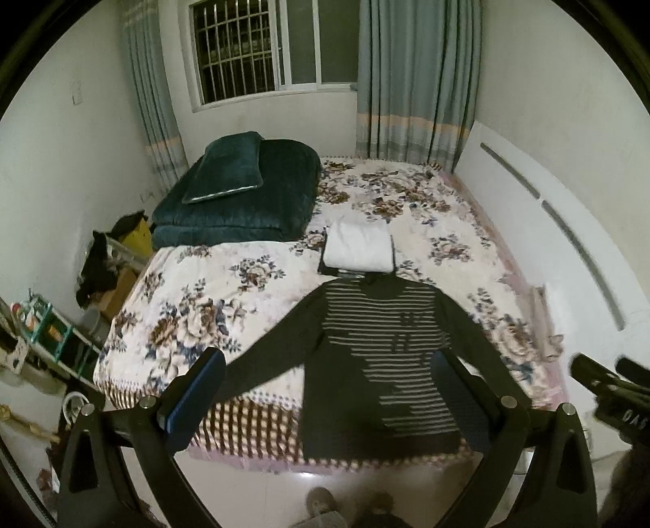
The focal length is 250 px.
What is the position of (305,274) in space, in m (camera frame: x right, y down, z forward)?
(-0.088, 0.002, 0.929)

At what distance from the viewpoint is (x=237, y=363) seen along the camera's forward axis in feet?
2.189

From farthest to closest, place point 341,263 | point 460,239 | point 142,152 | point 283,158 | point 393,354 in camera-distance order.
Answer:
1. point 142,152
2. point 283,158
3. point 460,239
4. point 341,263
5. point 393,354

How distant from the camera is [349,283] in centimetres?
88.7

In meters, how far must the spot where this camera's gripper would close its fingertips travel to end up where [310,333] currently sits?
0.639

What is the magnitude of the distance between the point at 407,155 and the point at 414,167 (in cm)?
26.7

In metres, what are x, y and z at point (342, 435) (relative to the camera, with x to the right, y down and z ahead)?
(0.036, 0.421, 0.548)

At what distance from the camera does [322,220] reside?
3.746ft

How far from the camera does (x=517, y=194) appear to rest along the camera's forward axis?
96.5 centimetres

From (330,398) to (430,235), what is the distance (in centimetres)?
82.1

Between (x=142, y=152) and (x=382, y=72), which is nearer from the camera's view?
(x=382, y=72)

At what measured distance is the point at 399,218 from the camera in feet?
3.732

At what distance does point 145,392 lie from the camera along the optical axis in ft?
1.920

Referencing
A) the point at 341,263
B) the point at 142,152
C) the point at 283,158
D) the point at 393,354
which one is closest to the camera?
the point at 393,354

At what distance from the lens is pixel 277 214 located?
0.999 metres

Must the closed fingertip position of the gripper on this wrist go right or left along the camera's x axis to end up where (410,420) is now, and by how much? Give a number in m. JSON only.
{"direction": "right", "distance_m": 0.223}

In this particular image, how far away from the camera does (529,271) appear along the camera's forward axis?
874 mm

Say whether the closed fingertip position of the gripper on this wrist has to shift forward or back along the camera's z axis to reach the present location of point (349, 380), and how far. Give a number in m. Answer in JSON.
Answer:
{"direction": "forward", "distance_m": 0.522}

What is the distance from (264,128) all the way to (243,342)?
1.661 m

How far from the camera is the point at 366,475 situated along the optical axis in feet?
1.813

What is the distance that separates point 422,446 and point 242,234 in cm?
105.7

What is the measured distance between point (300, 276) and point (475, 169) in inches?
53.50

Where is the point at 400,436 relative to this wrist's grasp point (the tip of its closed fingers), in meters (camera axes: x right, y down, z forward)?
(0.193, 0.400, 0.406)

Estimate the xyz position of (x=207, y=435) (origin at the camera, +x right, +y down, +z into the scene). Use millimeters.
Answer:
(-340, 454, 524)

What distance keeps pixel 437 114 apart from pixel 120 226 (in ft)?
8.140

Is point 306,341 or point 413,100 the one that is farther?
point 413,100

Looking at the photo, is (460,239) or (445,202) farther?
(445,202)
